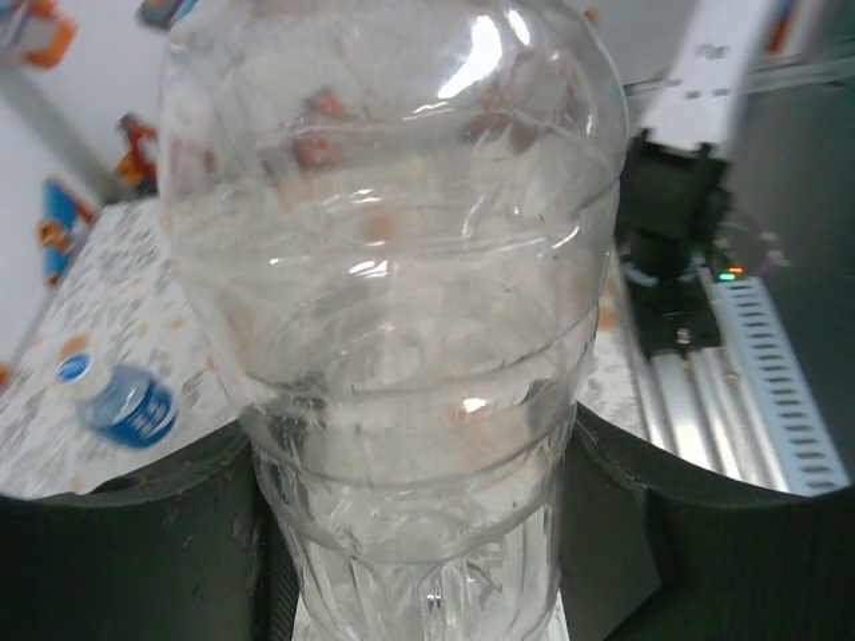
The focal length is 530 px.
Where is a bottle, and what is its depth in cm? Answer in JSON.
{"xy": [123, 403], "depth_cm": 40.9}
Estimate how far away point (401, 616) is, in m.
0.079
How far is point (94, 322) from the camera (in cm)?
65.4
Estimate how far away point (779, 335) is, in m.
0.452
